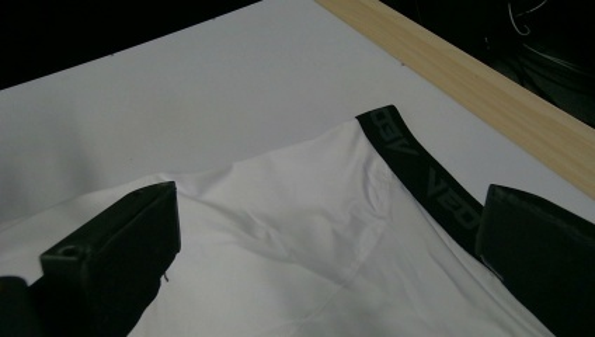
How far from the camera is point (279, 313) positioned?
0.180 metres

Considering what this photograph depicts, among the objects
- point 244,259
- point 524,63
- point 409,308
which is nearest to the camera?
point 409,308

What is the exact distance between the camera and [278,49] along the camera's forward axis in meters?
0.336

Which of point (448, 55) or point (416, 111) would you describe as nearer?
point (416, 111)

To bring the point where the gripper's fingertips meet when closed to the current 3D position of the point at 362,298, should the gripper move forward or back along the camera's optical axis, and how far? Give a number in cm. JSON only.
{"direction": "forward", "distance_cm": 7.0}

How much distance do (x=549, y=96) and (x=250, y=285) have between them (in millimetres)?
1489

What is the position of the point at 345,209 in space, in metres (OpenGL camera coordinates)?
(0.035, -0.030, -0.217)

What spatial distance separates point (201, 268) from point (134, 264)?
143 millimetres

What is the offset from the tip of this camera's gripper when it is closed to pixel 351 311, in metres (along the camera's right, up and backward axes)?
(0.023, -0.077, -0.066)

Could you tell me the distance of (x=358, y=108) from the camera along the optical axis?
0.909ft

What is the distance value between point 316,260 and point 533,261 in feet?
0.455

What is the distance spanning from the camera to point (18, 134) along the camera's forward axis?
279mm

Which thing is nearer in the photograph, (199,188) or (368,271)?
(368,271)

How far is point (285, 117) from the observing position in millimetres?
275

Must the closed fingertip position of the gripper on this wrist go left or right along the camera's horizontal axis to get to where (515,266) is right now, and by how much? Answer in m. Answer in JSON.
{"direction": "right", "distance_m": 0.045}

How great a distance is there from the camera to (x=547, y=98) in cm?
119.4

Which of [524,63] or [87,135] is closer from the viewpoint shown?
[87,135]

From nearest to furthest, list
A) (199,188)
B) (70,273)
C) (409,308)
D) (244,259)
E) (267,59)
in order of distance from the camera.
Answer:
(70,273) → (409,308) → (244,259) → (199,188) → (267,59)

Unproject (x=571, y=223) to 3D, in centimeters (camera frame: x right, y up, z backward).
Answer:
(5.7, -1.2, -6.3)

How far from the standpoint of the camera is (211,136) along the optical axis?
0.872ft

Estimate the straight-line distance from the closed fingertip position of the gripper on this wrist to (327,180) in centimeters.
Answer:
12.0

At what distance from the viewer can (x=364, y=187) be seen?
227 millimetres

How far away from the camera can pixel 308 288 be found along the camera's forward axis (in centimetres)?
18.7

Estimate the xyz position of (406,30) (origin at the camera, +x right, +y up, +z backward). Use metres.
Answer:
(0.138, 0.175, -0.383)

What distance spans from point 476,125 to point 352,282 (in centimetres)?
17.6

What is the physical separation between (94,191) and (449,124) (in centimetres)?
29.7

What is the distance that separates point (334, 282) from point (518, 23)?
55.77 inches
